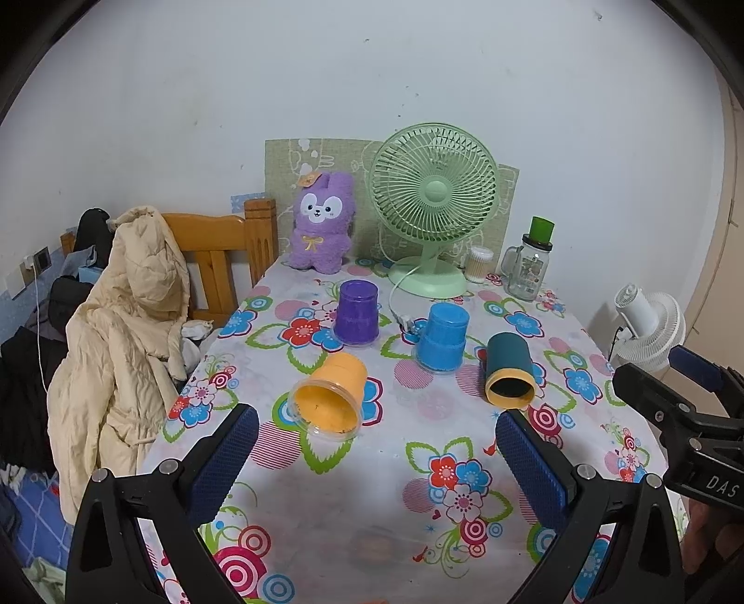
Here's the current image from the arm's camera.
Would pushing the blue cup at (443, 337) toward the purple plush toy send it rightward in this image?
No
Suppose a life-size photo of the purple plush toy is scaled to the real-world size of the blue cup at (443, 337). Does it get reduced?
Yes
